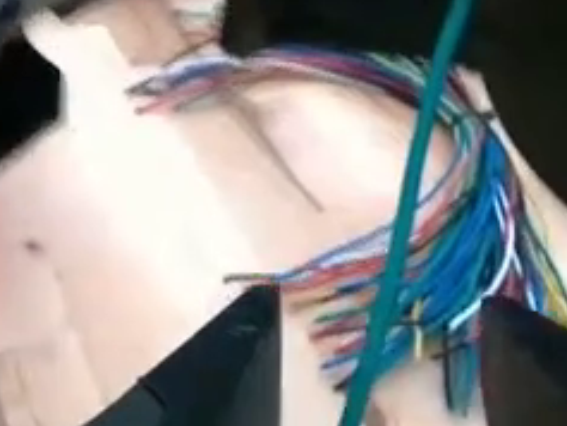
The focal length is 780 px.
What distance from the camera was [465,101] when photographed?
45.6 cm

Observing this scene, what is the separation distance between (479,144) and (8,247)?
0.247 meters

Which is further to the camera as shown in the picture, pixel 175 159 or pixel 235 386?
pixel 175 159

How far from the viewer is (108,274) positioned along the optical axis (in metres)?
0.353

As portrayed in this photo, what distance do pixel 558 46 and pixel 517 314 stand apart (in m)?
0.033

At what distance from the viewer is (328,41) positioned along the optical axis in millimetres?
139

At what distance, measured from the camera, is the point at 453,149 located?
0.438 m

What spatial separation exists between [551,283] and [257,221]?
0.471 ft

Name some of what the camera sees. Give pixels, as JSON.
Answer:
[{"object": "teal wire", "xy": [395, 257]}]

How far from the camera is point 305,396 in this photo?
308mm

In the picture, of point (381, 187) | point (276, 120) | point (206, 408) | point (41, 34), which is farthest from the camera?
point (41, 34)

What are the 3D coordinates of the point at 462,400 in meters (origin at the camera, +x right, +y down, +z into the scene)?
(0.071, 0.074, 0.306)

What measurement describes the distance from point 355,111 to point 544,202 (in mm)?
127

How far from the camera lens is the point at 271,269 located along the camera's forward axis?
0.362 m

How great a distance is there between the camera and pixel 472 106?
45.0cm

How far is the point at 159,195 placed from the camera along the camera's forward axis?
39.9 centimetres

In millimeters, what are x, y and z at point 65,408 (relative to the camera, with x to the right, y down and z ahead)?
(-82, 74, 298)

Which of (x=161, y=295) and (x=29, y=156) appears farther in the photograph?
(x=29, y=156)
